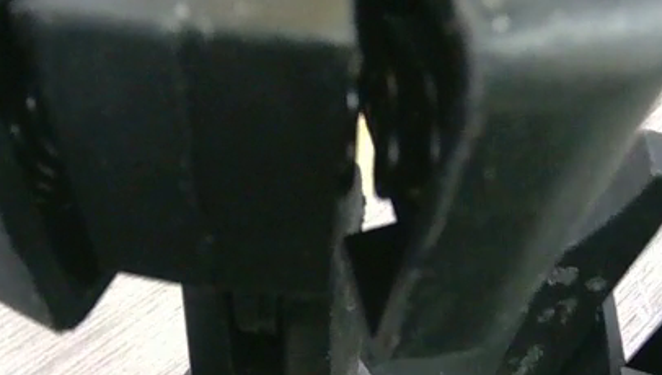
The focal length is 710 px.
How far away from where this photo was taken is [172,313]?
355 mm

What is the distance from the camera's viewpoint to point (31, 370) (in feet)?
1.063

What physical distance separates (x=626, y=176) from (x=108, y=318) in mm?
261

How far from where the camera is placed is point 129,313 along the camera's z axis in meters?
0.351

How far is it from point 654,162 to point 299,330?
0.128 meters

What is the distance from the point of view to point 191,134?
0.043 m

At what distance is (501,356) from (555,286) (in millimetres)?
33

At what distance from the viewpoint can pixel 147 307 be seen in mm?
355

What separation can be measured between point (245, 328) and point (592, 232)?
0.127 meters

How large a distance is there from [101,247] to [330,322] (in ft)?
0.100

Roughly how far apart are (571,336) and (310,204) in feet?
0.591

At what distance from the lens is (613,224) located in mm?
178

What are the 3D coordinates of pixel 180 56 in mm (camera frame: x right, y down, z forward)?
(-8, -7, 39)

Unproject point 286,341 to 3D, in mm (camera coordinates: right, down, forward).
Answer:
(-5, 17, 77)

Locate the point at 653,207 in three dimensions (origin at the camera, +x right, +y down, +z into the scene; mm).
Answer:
(78, 5, 176)

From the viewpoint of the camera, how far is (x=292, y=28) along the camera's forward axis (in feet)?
0.125

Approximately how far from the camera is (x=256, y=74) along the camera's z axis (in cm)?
3.9

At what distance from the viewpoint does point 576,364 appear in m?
0.206
